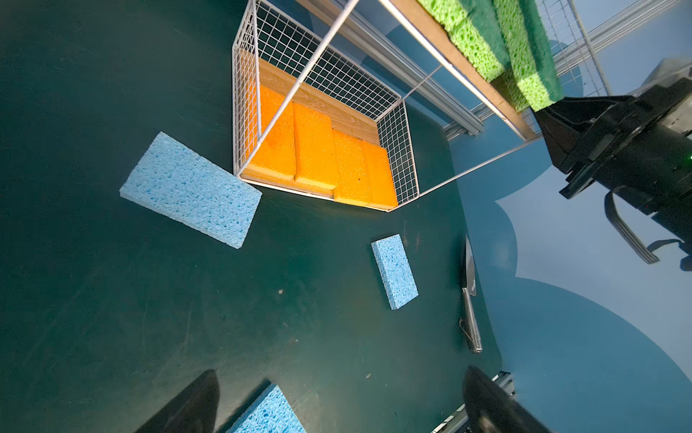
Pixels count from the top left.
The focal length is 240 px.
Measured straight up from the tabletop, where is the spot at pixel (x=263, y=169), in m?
0.028 meters
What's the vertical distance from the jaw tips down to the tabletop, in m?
0.213 meters
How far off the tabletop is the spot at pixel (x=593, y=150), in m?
0.293 meters
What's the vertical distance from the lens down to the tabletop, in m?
0.296 meters
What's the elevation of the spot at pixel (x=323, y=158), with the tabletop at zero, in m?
0.032 meters
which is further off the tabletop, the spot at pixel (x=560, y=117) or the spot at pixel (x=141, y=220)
The spot at pixel (x=560, y=117)
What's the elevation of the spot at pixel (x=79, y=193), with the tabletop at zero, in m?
0.000 meters
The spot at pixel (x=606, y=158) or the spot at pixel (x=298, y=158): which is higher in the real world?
The spot at pixel (x=606, y=158)
